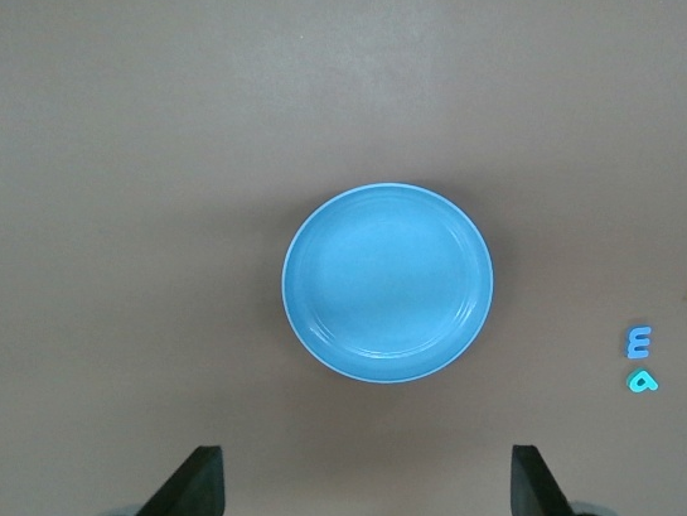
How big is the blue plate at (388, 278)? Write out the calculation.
Physical size ≈ 19.5 cm
Edge pixels: (315, 355), (459, 211)
Size in pixels = √((459 − 315)² + (355 − 211)²) = 204 px
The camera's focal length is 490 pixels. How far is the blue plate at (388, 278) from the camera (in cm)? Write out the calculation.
Distance from the camera = focal length × physical size / size in pixels = 490 × 19.5 / 204 = 46.8 cm
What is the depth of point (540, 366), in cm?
52.4
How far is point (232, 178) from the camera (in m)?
0.442
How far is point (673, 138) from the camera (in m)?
0.466
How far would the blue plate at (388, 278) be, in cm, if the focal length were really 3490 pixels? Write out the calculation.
Distance from the camera = focal length × physical size / size in pixels = 3490 × 19.5 / 204 = 333.6 cm
